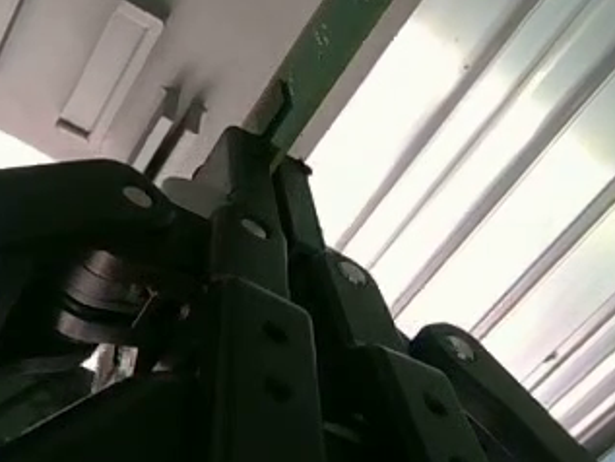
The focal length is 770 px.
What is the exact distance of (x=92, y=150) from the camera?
0.951ft

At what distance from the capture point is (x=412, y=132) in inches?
11.95

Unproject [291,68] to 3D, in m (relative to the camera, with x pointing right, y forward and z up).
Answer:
(-0.004, 0.170, 0.036)

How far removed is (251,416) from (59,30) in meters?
0.224

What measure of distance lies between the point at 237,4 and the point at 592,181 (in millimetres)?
157

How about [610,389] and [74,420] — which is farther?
[610,389]

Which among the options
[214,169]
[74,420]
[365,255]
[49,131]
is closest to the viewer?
[74,420]

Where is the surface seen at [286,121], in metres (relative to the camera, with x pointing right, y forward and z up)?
(-0.005, 0.165, 0.023)

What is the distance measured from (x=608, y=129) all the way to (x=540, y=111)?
0.027m

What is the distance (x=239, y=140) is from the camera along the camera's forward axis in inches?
6.21

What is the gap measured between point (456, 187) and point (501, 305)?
65mm

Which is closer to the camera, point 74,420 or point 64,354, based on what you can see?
point 74,420

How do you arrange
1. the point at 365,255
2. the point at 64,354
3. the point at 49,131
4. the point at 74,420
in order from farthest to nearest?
the point at 365,255 → the point at 49,131 → the point at 64,354 → the point at 74,420

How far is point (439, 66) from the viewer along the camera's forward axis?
290mm

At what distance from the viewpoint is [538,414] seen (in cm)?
11.7

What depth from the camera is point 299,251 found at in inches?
5.27

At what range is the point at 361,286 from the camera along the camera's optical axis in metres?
0.131

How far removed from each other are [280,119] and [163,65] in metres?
0.124

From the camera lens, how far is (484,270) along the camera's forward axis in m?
0.339

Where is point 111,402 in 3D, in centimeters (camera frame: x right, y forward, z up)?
(-2.1, 8.1, -1.9)

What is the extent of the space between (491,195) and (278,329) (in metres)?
0.238

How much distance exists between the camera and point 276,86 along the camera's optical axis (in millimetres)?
170

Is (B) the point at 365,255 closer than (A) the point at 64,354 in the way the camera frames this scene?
No
